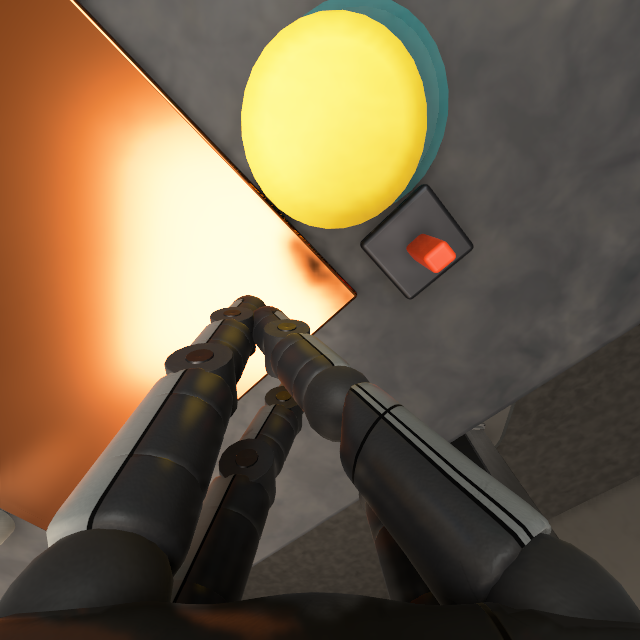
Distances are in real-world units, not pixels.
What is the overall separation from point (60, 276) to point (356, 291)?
22.7 cm

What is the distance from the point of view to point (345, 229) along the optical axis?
0.216 metres

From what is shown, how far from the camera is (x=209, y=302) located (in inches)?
9.05

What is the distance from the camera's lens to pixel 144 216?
206mm

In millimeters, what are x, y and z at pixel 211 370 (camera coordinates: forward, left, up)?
(74, 28, -13)

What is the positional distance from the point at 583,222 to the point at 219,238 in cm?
26.4

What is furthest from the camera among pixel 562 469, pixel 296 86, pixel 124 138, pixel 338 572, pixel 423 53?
pixel 338 572

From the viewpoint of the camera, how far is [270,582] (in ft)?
5.699

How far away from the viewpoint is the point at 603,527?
1.350 metres

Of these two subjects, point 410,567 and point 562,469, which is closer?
point 410,567

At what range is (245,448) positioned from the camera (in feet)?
0.321

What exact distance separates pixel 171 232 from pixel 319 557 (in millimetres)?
2000

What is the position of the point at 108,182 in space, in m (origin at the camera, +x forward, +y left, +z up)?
(0.198, 0.143, 0.093)

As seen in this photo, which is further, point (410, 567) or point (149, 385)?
point (149, 385)

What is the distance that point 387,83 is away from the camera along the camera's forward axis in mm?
138

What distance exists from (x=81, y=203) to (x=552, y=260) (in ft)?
1.132

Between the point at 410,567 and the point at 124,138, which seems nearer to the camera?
the point at 410,567

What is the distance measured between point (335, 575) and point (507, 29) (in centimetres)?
225.9

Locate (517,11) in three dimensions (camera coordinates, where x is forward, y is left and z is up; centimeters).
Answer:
(16.9, -11.4, 17.8)

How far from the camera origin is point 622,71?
7.06 inches

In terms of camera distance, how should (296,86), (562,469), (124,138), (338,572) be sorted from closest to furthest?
(296,86), (124,138), (562,469), (338,572)

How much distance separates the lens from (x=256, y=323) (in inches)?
4.42

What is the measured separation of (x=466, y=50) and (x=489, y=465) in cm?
93.0
